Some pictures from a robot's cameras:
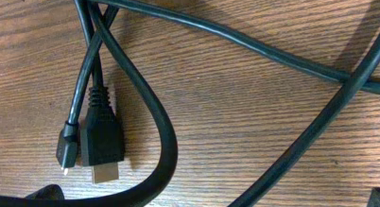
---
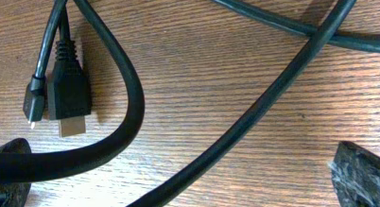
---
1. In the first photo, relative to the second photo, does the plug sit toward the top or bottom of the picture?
bottom
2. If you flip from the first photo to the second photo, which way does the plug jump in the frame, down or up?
up
